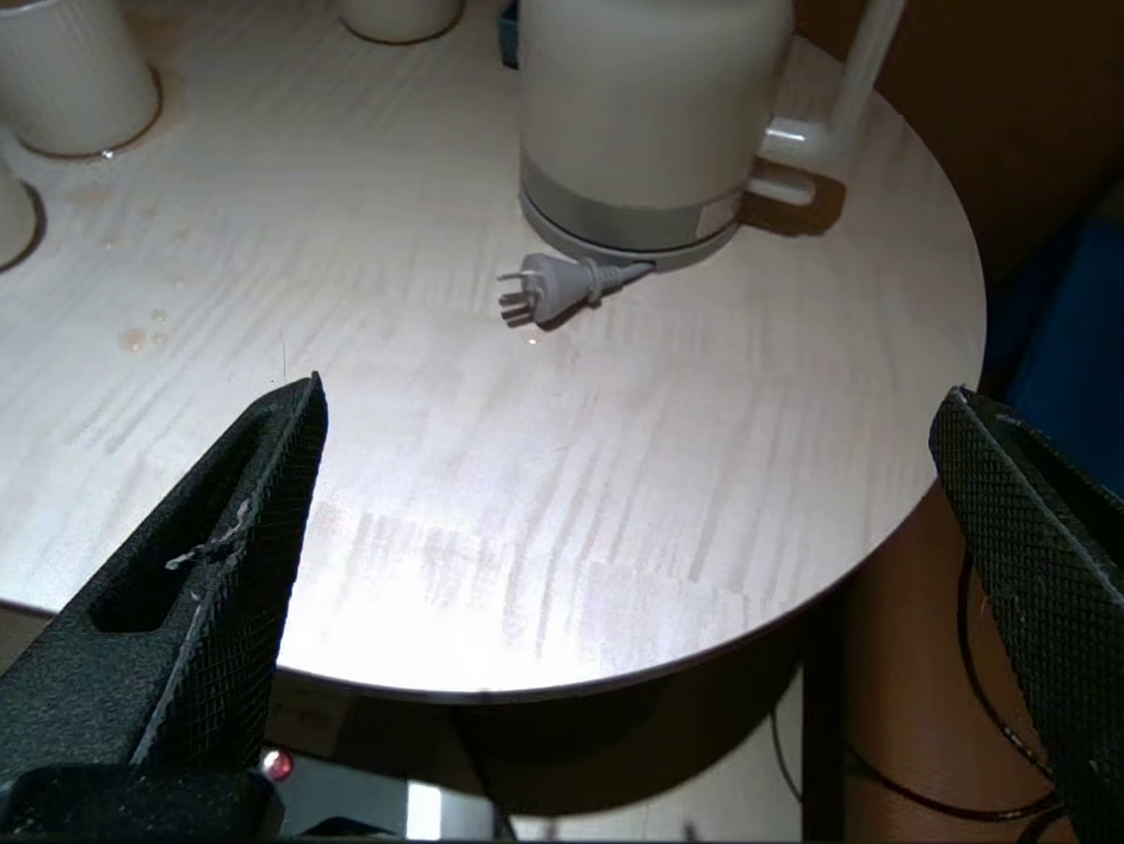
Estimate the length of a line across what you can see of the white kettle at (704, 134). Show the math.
True size ≈ 16.9 cm
Edges: (522, 134), (851, 134)
Size in pixels = 851 - 522 = 329 px
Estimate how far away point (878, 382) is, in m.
0.405
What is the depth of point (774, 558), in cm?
35.0
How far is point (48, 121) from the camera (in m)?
0.444
